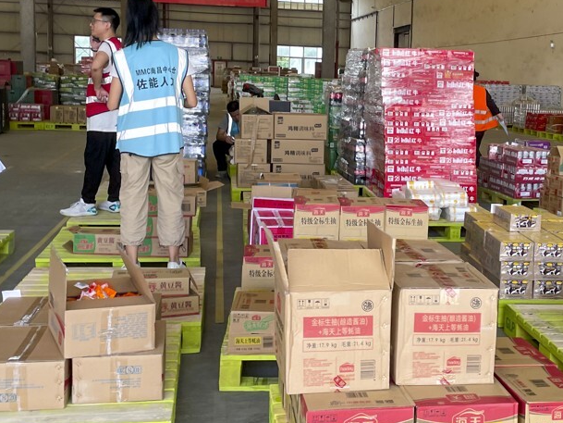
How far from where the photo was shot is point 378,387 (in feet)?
8.57

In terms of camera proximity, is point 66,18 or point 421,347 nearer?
point 421,347

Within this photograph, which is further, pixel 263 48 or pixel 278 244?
pixel 263 48

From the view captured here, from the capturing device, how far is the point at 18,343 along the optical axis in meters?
3.27

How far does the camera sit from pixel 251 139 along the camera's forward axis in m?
8.81

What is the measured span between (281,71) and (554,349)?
2082 cm

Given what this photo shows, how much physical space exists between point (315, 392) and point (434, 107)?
5.70 meters

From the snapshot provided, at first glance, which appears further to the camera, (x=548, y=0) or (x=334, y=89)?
(x=548, y=0)

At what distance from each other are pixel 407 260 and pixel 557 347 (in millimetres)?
1160

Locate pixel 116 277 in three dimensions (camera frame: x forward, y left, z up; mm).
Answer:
(3776, 764, -305)

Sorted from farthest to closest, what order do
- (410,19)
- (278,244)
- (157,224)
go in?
(410,19), (157,224), (278,244)

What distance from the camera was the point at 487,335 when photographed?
8.79ft

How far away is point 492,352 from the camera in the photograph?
2671 mm

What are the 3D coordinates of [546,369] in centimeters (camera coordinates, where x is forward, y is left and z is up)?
(284, -96, -57)

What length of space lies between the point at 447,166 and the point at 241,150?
7.57ft

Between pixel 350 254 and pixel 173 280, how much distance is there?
74.6 inches

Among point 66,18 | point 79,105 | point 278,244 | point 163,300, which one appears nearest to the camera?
point 278,244

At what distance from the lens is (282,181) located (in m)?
7.38

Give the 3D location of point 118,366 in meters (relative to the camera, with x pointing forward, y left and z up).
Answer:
(3.15, 0.63, -0.60)

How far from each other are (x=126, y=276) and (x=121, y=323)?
66 cm

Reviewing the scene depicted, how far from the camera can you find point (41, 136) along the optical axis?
53.5 ft

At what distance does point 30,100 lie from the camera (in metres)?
18.7

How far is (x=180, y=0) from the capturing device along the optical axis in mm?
24842
